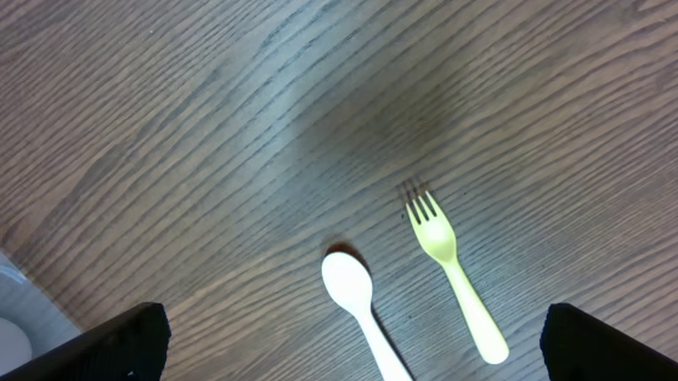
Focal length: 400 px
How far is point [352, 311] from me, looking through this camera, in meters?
Close to 0.298 m.
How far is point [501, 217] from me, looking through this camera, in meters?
Close to 0.281 m.
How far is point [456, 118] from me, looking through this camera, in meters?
Close to 0.261 m.
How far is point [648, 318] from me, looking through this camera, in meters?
Close to 0.302 m.
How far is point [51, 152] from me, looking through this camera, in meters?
Close to 0.275 m.
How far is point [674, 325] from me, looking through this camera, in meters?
Close to 0.304 m.
